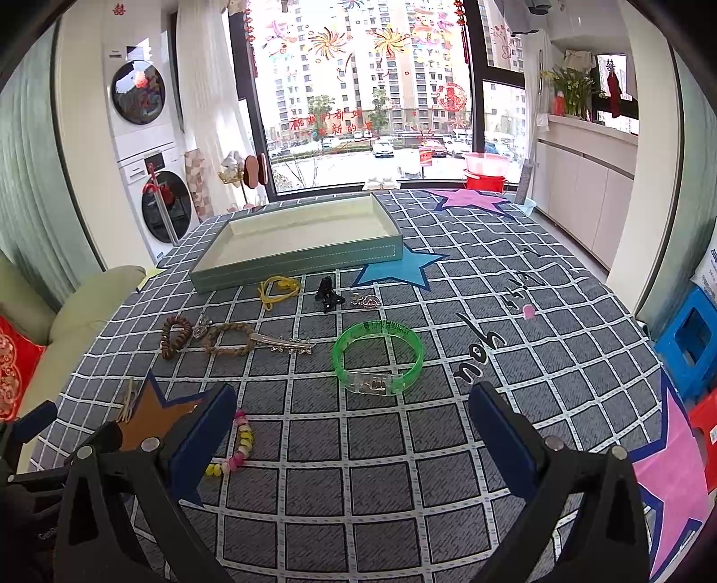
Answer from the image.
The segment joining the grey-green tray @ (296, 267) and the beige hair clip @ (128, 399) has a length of 26.0 cm.
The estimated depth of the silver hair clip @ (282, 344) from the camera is 24.8 cm.
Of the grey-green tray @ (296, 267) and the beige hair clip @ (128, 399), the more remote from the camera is the grey-green tray.
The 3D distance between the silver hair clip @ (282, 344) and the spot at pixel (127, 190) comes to 159.4 cm.
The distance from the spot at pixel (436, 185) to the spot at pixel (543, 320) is 210.2 cm.
